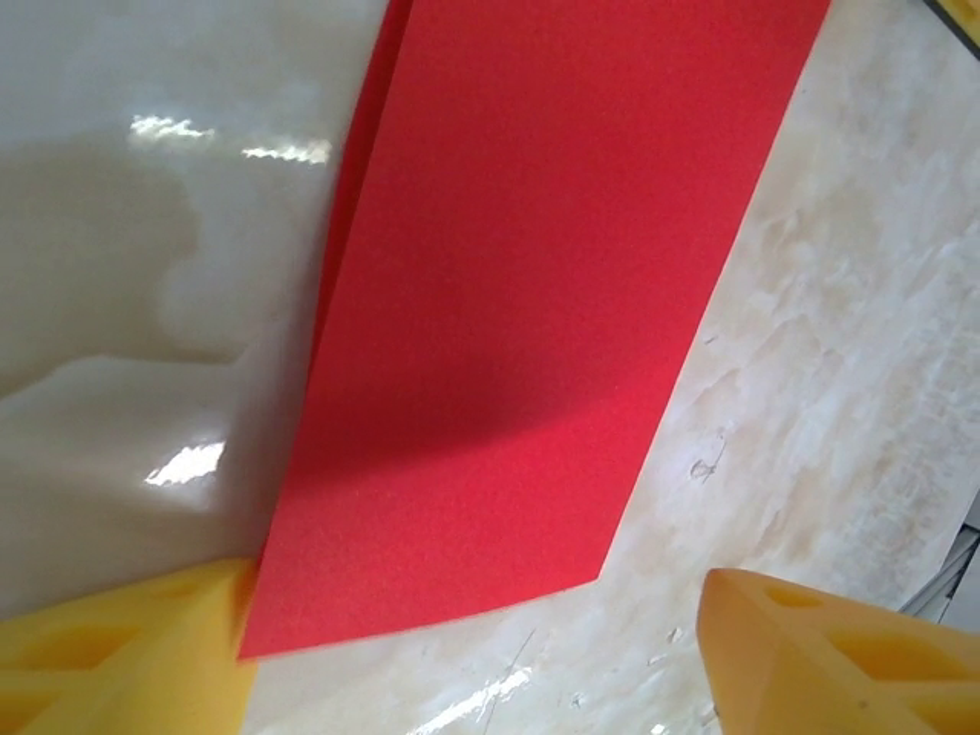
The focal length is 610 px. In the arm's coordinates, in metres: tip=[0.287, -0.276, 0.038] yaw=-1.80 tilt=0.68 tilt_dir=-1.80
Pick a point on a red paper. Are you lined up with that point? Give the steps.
Red paper: at (570, 152)
Spot straight below the gripper: (412, 523)
Offset right in the image ≈ 0.034 m
Offset up in the image ≈ 0.060 m
Image right, in the arm's axes = (cos(yaw), sin(yaw)) = (cos(-1.80), sin(-1.80)) = (-0.227, -0.974)
Image up, in the arm's axes = (-sin(yaw), cos(yaw)) = (0.974, -0.227)
Move = offset right * image right + offset up * image up = 0.034 * (-0.227, -0.974) + 0.060 * (0.974, -0.227) = (0.051, -0.047) m
New position = tip + move = (0.287, -0.276) + (0.051, -0.047) = (0.338, -0.323) m
Length of the move = sqrt(0.051^2 + (-0.047)^2) = 0.069 m
Lined up (within 0.02 m)? 0.069 >= 0.02, so no
